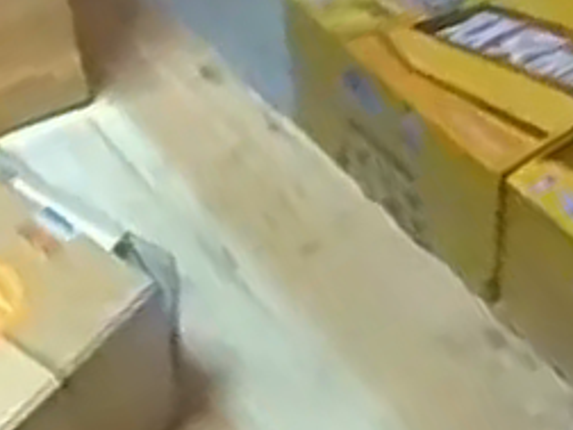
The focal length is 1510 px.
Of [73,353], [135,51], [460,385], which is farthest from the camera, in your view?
[135,51]

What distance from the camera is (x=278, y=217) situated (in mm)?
638

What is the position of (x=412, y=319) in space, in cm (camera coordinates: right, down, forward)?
(5.0, 4.1, 59.9)

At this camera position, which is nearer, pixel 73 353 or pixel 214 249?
pixel 73 353

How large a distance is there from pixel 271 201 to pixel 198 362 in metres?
0.088

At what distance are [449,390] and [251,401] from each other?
7.6cm

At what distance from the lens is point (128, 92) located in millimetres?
680

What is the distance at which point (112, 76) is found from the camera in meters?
0.682

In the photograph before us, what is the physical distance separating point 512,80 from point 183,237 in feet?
1.994

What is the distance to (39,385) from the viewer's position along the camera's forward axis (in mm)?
476

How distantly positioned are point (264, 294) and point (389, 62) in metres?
0.631

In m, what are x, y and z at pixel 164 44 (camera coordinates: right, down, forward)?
(-0.056, -0.078, 0.699)

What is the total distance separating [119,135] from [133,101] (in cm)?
2.0

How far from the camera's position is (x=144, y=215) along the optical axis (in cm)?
63.3

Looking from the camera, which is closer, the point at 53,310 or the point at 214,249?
the point at 53,310

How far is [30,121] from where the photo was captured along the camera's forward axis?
26.46 inches

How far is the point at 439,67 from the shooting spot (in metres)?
1.199

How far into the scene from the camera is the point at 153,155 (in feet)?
2.164

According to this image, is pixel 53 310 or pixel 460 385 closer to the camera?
pixel 53 310

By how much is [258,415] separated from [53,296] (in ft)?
0.377

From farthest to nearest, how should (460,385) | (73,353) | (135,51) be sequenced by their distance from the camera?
1. (135,51)
2. (460,385)
3. (73,353)

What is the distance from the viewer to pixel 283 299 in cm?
60.9

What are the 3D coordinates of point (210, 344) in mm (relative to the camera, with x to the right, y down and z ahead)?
(-30, 51, 596)
